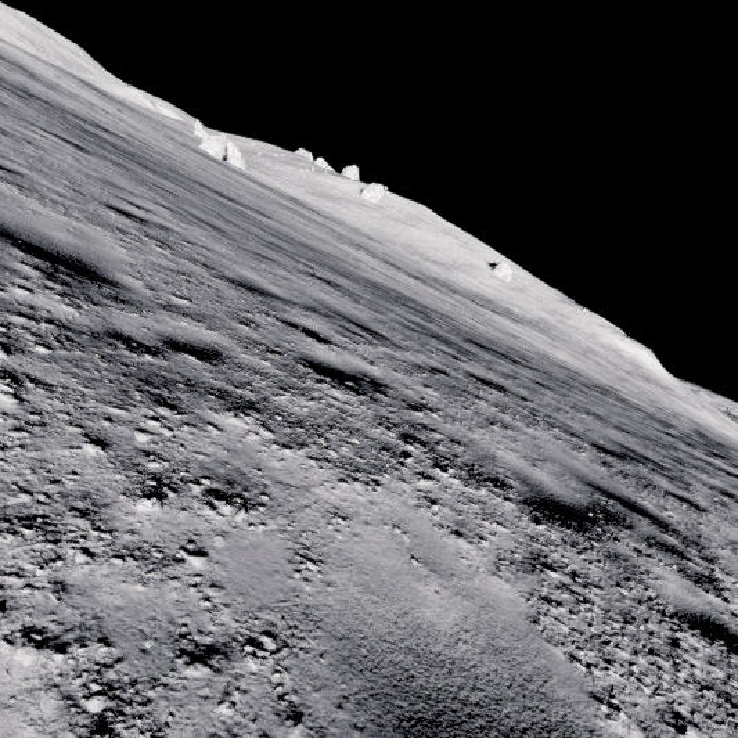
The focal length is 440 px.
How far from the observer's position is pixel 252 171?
56.5 meters

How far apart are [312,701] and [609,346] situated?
7378 cm

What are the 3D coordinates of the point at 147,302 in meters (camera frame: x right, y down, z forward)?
(-1.69, -0.50, 3.32)

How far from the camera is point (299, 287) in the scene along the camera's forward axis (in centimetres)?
719

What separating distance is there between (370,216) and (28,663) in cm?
6817

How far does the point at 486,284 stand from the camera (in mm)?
62533

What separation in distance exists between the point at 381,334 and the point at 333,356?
2.51 metres

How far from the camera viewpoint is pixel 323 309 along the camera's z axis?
6451 millimetres

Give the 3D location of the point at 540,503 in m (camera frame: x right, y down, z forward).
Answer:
(1.34, 1.06, 3.51)

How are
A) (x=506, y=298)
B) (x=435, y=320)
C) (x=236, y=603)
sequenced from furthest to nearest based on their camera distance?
(x=506, y=298), (x=435, y=320), (x=236, y=603)

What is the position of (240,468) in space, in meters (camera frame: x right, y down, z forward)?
(-0.59, 0.46, 1.98)

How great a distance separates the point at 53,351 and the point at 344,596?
1.80 meters

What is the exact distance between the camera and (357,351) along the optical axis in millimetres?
5164

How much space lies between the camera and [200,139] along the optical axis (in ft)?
205

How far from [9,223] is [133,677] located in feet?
12.5

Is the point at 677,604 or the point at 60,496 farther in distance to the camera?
the point at 677,604

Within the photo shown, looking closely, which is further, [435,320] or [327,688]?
[435,320]

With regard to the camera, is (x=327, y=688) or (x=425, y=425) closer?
(x=327, y=688)

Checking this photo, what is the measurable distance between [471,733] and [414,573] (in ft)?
2.10

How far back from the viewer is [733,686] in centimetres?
239

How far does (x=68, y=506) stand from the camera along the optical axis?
1.34 m

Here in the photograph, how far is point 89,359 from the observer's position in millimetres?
2187

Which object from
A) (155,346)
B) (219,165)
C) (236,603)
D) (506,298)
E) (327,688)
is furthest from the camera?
(506,298)
